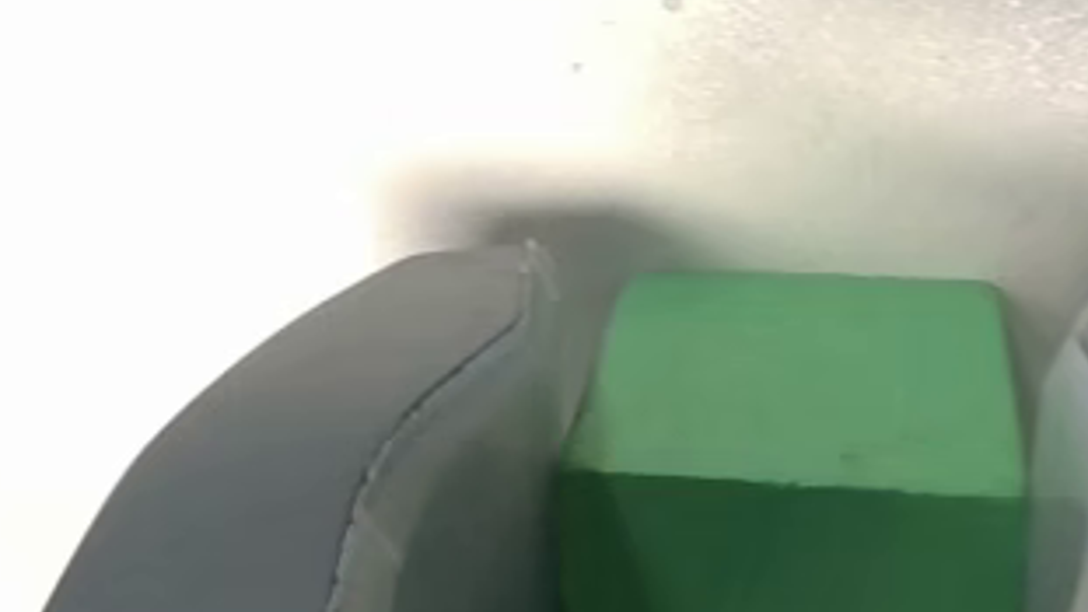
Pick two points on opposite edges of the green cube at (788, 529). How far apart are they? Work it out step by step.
Actual span ≈ 3.8 cm
Endpoints: (561, 539), (1022, 520)
Span in the image = √((1022 − 561)² + (539 − 520)²) = 461 px
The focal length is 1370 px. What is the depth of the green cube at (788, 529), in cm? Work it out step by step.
Depth = focal length × actual span ÷ span in the image = 1370 × 3.8 ÷ 461 = 11.3 cm
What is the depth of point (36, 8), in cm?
14.6
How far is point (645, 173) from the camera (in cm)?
14.1
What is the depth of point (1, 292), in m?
0.17
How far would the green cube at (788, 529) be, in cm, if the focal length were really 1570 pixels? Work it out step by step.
Depth = focal length × actual span ÷ span in the image = 1570 × 3.8 ÷ 461 = 12.9 cm
